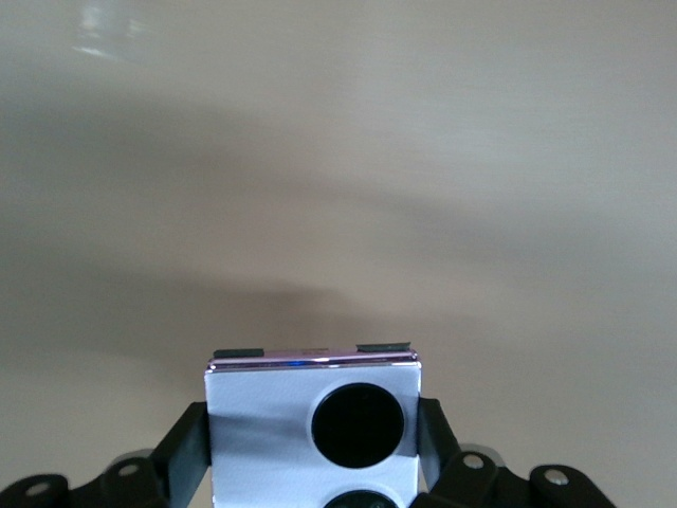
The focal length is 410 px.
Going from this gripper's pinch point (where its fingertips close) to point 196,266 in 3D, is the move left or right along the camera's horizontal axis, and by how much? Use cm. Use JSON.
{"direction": "left", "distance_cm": 6.2}

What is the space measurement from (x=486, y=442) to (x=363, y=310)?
0.422 feet

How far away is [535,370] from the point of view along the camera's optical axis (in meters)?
0.25

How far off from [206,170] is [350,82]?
0.256 ft

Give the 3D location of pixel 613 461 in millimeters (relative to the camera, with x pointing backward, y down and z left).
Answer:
(-284, 142, -190)

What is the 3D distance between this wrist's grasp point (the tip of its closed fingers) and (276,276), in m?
0.07

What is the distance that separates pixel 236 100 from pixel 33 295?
136mm

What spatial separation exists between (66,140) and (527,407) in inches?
11.52

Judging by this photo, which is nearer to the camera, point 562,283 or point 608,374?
point 562,283

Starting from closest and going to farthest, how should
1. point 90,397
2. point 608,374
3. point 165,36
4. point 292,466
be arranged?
point 292,466 → point 165,36 → point 90,397 → point 608,374

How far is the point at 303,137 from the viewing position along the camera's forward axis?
0.630ft

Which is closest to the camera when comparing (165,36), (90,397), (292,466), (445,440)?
(445,440)

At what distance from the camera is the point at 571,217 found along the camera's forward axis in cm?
22.3

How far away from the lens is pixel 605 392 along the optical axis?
26.4 centimetres

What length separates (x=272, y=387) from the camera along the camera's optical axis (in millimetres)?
141

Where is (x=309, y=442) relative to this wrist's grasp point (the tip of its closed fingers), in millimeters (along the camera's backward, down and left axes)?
(21, 2, 1)

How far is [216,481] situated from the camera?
143 mm

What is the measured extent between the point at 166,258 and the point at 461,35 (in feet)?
0.57

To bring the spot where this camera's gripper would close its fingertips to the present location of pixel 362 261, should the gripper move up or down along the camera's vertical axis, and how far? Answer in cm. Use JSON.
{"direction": "up", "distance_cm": 6.1}

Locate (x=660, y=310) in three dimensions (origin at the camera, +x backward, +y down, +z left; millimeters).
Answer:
(-250, 32, -196)

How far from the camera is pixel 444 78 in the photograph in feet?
0.63

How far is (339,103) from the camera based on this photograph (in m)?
0.19

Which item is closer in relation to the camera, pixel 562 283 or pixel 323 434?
pixel 323 434

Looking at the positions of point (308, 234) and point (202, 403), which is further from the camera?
point (308, 234)

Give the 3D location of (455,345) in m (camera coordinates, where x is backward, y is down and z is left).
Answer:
(-0.238, 0.050, -0.066)

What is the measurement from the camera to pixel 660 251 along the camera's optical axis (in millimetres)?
237

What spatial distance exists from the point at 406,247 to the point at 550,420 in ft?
0.52
